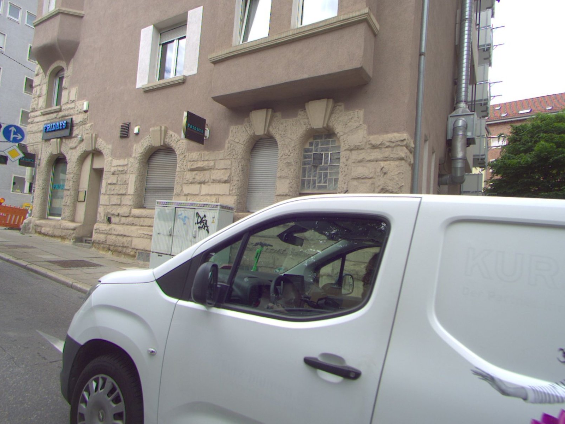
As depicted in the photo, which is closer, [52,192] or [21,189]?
[52,192]

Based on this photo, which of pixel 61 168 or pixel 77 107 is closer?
pixel 77 107

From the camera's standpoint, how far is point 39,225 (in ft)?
41.5

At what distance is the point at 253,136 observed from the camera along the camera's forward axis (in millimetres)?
8032

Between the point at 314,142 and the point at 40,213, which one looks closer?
the point at 314,142

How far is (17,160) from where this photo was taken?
37.8 ft

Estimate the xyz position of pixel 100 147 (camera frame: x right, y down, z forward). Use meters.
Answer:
(-5.84, -1.99, 11.27)

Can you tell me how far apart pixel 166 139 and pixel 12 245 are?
17.2 ft

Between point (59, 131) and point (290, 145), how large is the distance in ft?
31.5

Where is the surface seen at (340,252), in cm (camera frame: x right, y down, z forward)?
(51, 34, 304)

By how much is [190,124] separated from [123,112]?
366cm

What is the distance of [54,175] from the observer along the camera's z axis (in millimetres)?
13311

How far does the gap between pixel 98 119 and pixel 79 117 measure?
1.07 metres

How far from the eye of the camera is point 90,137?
37.4 feet

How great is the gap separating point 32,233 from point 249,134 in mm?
10131

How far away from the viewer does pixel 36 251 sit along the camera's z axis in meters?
9.41

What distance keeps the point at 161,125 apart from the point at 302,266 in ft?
26.1

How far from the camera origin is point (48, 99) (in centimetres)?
1359

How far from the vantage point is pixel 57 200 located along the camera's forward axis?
1324 cm

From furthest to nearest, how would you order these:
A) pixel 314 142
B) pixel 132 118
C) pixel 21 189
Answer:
pixel 21 189
pixel 132 118
pixel 314 142

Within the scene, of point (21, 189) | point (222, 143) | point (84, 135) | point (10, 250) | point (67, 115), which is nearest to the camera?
point (222, 143)

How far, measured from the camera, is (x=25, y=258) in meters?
8.19

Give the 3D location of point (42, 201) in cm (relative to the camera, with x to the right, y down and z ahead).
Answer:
(-895, -37, 1302)
